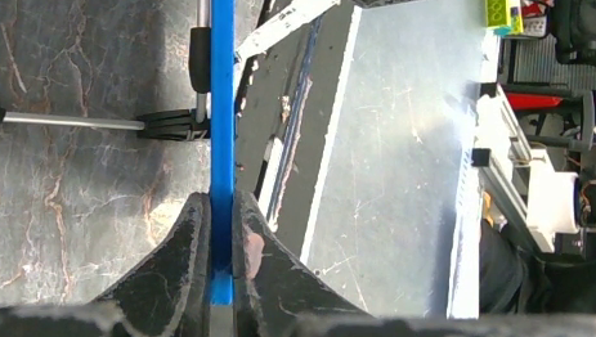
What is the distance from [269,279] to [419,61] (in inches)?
24.82

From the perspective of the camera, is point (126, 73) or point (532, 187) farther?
point (532, 187)

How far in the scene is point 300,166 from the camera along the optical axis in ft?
1.527

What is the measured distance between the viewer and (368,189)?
57.2 centimetres

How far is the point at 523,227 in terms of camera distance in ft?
3.451

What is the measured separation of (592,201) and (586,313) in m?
0.197

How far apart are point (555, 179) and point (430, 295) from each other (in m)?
0.503

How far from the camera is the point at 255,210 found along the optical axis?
0.130 meters

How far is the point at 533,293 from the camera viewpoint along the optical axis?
46.17 inches

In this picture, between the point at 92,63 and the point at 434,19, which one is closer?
the point at 92,63

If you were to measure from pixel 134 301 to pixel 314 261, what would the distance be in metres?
0.411

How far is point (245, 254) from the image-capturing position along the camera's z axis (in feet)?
0.335

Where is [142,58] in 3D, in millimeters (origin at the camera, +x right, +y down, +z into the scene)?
(-94, -66, 321)

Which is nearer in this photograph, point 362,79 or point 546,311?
point 362,79

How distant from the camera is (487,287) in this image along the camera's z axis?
102.0cm

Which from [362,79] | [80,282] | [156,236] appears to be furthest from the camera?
[362,79]

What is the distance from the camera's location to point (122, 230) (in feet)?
1.021

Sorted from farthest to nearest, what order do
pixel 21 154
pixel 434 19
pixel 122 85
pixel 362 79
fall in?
pixel 434 19, pixel 362 79, pixel 122 85, pixel 21 154

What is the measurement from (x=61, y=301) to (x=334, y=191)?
286mm

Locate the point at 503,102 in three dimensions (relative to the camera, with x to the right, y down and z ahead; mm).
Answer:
(313, -104, 898)

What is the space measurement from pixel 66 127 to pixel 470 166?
2.193 feet

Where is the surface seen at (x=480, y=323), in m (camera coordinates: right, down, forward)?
(0.011, 0.010, 0.038)

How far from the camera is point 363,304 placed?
1.851ft
